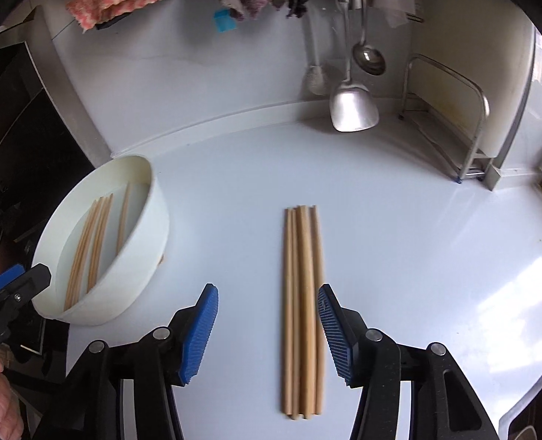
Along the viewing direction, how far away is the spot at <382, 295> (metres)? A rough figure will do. Roughly 0.21 m.
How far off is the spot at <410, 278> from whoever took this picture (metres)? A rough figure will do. Roughly 0.21 m.
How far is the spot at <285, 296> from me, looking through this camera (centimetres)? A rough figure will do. Roughly 23 cm.
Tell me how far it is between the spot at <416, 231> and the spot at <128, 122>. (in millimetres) Roughly 561 mm.
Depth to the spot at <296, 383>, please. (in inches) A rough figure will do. Roughly 7 in.
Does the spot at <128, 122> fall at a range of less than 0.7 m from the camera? Yes.
